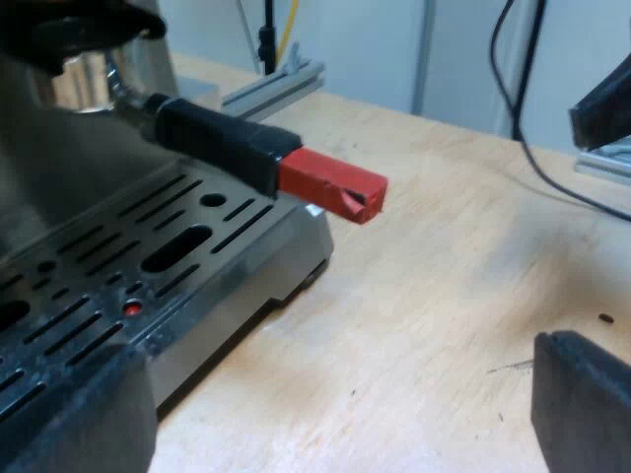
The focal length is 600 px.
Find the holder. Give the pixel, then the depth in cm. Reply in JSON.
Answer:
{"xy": [88, 85], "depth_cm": 29.0}

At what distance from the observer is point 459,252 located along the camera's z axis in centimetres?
47.3

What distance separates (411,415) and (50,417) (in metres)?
0.280

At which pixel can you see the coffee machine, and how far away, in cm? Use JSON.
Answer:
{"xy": [58, 168], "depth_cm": 37.4}

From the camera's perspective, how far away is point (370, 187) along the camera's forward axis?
252mm

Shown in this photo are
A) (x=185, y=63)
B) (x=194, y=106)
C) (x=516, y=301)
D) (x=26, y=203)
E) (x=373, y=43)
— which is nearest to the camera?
(x=194, y=106)

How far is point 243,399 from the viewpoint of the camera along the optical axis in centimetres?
34.8

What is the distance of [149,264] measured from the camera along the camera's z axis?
0.365 m

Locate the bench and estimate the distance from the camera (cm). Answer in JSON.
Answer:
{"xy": [444, 296], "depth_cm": 42.9}

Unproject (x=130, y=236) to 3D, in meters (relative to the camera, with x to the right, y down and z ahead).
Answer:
(-0.122, -0.010, 0.381)

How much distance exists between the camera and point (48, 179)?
1.214 ft

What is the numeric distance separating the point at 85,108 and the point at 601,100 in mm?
246

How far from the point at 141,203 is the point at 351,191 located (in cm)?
21.3

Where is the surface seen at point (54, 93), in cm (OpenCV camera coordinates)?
(-12.8, -7.5, 28.7)

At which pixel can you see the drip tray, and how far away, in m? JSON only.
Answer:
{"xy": [108, 245], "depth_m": 0.372}

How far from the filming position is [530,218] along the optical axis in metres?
0.516

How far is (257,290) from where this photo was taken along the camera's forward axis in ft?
1.221

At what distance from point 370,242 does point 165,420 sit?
8.56 inches

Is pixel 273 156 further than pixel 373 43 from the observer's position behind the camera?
No

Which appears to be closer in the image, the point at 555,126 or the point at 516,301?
the point at 516,301

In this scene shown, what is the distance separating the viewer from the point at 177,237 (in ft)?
1.254
